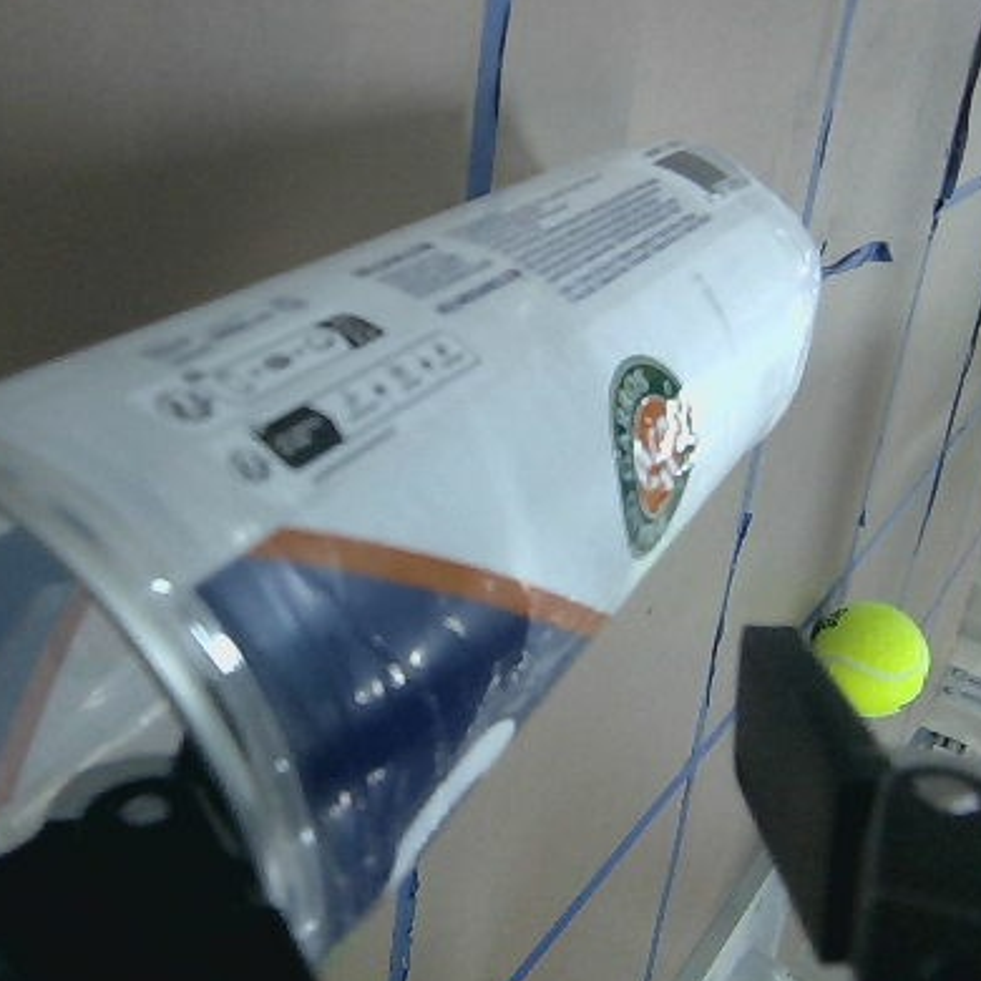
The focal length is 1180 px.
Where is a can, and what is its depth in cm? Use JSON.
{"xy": [305, 526], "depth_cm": 11.8}
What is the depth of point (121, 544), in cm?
10.6
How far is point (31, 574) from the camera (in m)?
0.147
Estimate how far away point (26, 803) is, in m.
0.145
